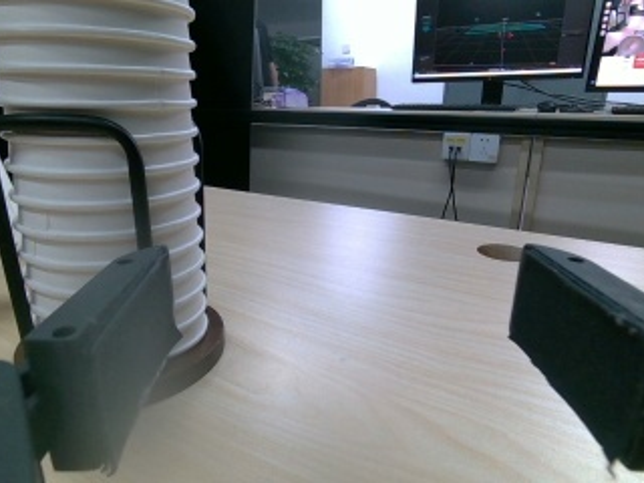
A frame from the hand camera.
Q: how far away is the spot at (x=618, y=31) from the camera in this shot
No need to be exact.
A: 142 centimeters
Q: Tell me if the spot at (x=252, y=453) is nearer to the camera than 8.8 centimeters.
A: No
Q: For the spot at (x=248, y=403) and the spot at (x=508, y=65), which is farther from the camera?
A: The spot at (x=508, y=65)
